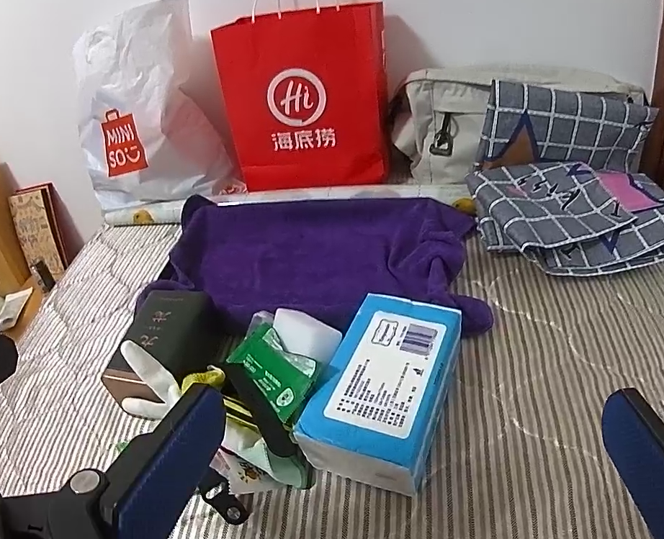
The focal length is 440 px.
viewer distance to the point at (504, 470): 31 cm
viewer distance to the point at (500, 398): 37 cm
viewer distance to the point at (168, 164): 64 cm
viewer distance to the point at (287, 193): 63 cm
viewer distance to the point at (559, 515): 27 cm
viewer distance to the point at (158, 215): 67 cm
